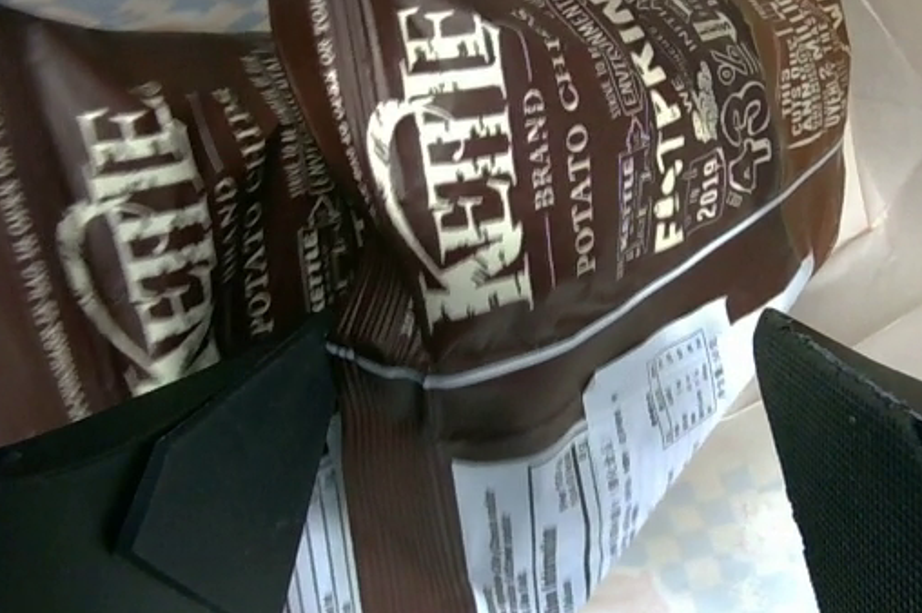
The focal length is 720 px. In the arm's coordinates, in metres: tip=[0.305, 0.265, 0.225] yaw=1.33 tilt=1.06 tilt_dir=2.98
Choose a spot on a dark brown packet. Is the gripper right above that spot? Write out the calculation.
Dark brown packet: pixel (572, 182)
Where the gripper would land: (543, 314)
Gap right in the image ~ 0.008 m
Gap up in the image ~ 0.023 m
Image right, in the arm's axes = (cos(yaw), sin(yaw)) = (cos(1.33), sin(1.33)) = (0.238, 0.971)
Image up, in the arm's axes = (-sin(yaw), cos(yaw)) = (-0.971, 0.238)
Move = gap right * image right + gap up * image up = 0.008 * (0.238, 0.971) + 0.023 * (-0.971, 0.238) = (-0.020, 0.013) m
Target = tip + move = (0.305, 0.265) + (-0.020, 0.013) = (0.285, 0.278) m
Length of the move = sqrt((-0.020)**2 + 0.013**2) = 0.024 m
Lined up (within 0.02 m)? 0.024 >= 0.02, so no
